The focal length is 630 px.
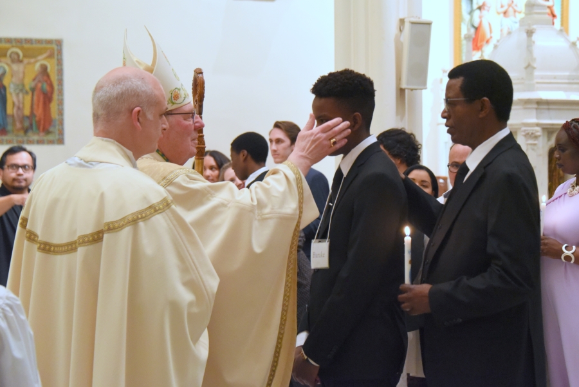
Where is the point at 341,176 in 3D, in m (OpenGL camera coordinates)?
(0.21, 0.07, -2.61)

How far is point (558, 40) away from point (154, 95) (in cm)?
804

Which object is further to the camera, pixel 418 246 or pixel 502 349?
pixel 418 246

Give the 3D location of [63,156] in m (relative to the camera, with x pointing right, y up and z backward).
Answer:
(-2.61, 0.42, -7.29)

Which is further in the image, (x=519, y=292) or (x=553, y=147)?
(x=553, y=147)

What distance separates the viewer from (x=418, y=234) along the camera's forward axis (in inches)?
126

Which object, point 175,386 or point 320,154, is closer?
point 175,386

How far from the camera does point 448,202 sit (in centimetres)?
238

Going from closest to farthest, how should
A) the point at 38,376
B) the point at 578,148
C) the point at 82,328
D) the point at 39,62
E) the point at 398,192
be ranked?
the point at 38,376
the point at 82,328
the point at 398,192
the point at 578,148
the point at 39,62

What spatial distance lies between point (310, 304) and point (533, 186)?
0.95 metres

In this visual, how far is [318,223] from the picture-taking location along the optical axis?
183 inches

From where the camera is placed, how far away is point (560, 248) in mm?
2572

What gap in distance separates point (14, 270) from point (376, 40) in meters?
4.39

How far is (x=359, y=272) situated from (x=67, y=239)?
100cm

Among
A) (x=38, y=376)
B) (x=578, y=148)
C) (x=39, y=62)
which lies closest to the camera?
(x=38, y=376)

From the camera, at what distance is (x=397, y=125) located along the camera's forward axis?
20.1ft

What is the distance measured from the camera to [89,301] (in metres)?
1.95

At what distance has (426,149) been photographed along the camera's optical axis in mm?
9883

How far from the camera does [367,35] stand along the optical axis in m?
5.93

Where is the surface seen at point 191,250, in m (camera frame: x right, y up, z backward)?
(-0.31, -0.18, -2.02)

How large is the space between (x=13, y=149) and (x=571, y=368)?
434 cm

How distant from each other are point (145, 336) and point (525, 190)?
4.32 ft

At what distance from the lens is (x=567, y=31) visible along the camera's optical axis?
11.1m
